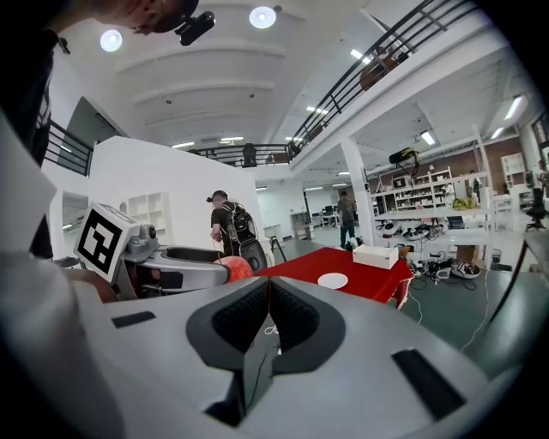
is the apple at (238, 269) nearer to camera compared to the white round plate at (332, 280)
yes
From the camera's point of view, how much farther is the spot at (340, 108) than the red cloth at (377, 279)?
My estimate is 1.686 m.
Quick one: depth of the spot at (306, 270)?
Close to 0.814 m.
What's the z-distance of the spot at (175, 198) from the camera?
Roughly 2.032 m from the viewpoint.
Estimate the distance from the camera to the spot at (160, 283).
Approximately 0.115 m.
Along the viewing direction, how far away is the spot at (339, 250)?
The depth is 1.008 m.
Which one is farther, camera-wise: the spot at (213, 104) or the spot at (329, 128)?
The spot at (213, 104), it's more distant.
